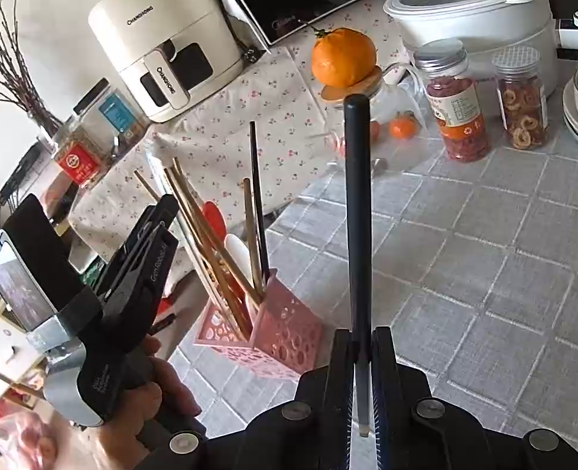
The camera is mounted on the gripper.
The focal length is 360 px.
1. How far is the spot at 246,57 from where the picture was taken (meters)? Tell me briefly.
0.648 m.
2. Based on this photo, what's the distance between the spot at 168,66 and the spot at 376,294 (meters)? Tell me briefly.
Just about 0.482 m.
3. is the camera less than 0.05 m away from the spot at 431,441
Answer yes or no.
No.
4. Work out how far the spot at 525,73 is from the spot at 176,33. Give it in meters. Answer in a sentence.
That's roughly 0.551 m.
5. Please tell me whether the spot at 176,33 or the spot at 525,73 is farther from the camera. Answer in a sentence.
I think the spot at 176,33.
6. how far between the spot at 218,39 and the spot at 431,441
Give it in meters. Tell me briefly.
approx 0.691 m
